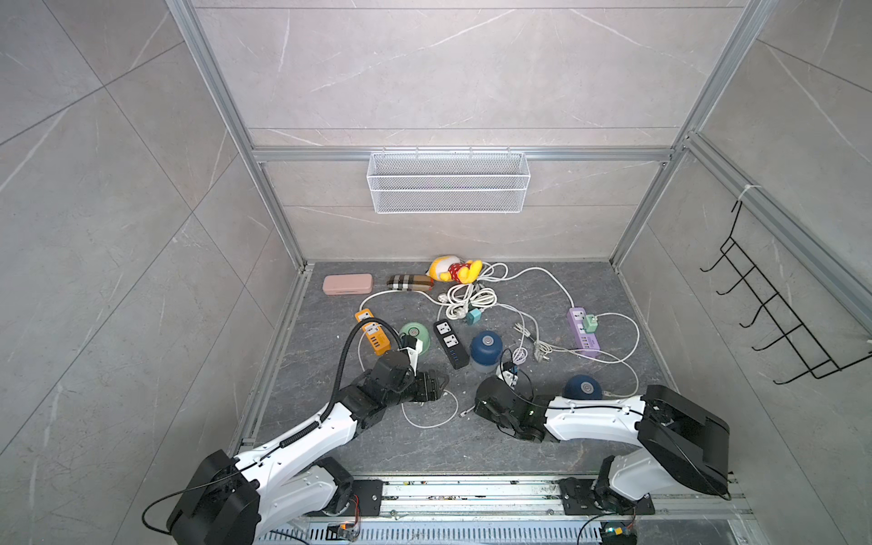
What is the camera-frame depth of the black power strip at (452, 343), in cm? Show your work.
Actual size ≈ 16.8 cm
Edges: (438, 319), (466, 367)
Size in pixels = √((466 − 438)² + (367 − 319)²) = 56 px
Focal length ≈ 330 px
Distance = focal length × actual size / size in pixels = 330 × 16.8 / 56 = 99.0 cm
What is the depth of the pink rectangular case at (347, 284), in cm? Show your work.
Actual size ≈ 17.2 cm
Edges: (322, 284), (372, 283)
Size in pixels = √((372 − 322)² + (284 − 283)²) = 50 px
Distance = focal length × actual size / size in pixels = 330 × 17.2 / 50 = 113.5 cm
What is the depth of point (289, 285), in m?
1.22
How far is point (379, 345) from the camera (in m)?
0.98
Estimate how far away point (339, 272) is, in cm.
120.5
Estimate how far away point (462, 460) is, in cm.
80.8
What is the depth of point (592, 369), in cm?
96.4
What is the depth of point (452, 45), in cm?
74.4
